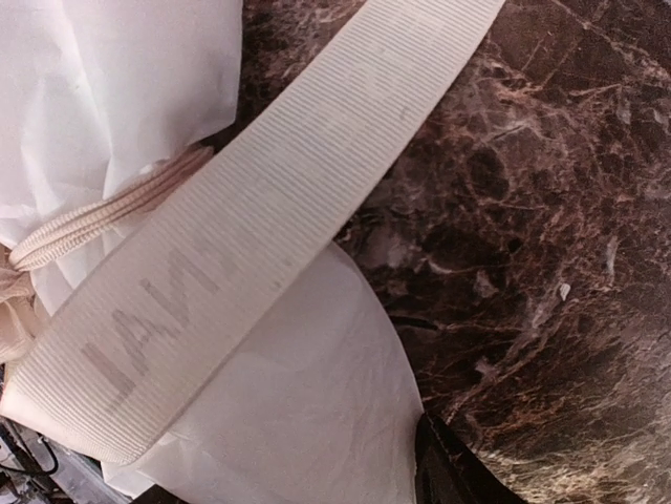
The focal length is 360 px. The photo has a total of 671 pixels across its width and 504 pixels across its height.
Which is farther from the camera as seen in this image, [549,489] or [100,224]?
[549,489]

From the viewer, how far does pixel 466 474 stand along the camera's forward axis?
0.061m

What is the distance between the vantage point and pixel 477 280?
0.075 meters

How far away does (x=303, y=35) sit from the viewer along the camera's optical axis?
7.1cm

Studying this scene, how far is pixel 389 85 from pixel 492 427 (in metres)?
0.092

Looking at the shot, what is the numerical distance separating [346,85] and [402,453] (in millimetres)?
86

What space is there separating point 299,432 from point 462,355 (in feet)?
0.149

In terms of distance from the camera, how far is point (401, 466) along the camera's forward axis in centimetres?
7.9

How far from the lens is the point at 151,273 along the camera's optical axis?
0.053 metres

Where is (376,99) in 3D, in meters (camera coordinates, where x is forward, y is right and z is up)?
(0.067, 0.010, 0.031)

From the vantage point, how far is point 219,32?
0.063m

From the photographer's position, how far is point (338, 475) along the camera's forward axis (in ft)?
0.211

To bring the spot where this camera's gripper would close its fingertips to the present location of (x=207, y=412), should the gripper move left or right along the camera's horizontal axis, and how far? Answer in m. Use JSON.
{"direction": "left", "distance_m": 0.019}

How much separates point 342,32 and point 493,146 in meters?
0.040

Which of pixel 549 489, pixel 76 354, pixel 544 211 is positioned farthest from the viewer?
pixel 549 489

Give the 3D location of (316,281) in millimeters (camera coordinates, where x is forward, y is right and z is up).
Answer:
(70, -2, -6)

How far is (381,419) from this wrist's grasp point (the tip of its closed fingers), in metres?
0.026

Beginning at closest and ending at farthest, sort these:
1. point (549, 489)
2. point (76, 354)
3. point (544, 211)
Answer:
point (76, 354) → point (544, 211) → point (549, 489)

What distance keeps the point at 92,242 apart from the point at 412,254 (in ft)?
0.219

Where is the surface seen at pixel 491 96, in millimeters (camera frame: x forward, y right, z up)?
(61, 33, 31)

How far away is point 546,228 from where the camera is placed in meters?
0.065

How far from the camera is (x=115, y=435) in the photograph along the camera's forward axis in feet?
0.149

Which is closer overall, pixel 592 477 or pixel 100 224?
pixel 100 224

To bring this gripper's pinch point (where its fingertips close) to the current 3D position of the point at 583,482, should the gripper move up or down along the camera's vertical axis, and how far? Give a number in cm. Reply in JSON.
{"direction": "down", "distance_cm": 2.3}

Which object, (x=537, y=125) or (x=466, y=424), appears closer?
(x=537, y=125)

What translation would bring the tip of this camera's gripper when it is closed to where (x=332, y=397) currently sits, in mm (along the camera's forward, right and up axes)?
(-28, 1, 24)

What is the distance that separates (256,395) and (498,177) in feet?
0.203
